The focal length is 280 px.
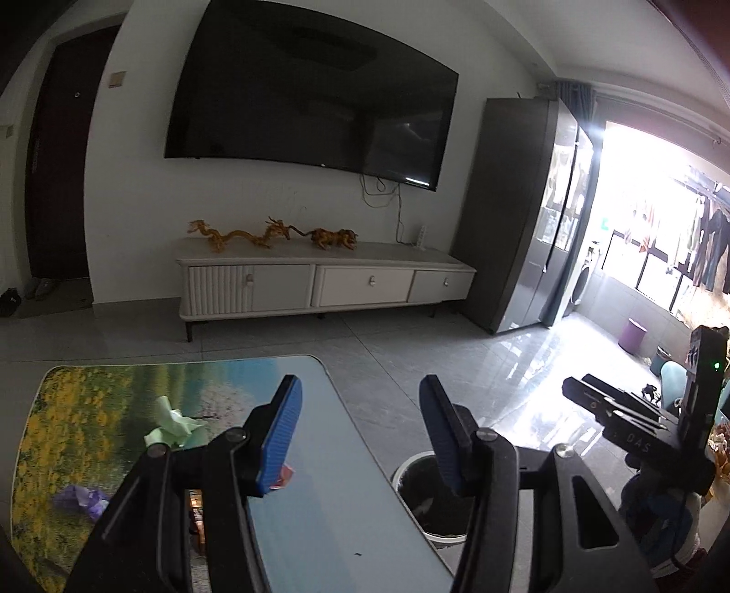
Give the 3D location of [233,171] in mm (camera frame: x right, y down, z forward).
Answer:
(-608, -651, 1126)

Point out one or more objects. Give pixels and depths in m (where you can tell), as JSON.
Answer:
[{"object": "tall grey cabinet", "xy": [525, 215], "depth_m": 1.519}, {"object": "wall-mounted TV", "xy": [310, 101], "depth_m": 1.073}, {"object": "long white TV cabinet", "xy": [320, 283], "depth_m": 1.355}, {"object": "purple wrapper", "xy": [80, 497]}, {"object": "pink scrap", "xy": [281, 479]}, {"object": "crumpled green paper", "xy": [171, 427], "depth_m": 0.272}]

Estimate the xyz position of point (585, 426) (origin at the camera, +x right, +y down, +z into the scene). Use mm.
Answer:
(1262, 669, 1094)

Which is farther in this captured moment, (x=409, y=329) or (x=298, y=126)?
(x=409, y=329)

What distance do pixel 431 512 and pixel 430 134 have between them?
1.845 m

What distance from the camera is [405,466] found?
0.553 m

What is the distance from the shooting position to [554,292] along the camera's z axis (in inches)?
84.21

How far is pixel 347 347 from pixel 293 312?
0.324m

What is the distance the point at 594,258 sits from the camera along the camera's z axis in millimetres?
2600

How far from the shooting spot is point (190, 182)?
40.99 inches

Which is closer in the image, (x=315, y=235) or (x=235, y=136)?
(x=235, y=136)

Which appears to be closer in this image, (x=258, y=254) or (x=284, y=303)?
(x=258, y=254)

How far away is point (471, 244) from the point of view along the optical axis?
6.358ft

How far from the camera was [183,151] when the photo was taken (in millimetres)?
915

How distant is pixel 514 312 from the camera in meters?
1.831

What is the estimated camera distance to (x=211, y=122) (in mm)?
910

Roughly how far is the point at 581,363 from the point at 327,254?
213.7 cm

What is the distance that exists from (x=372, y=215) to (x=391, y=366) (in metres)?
0.906
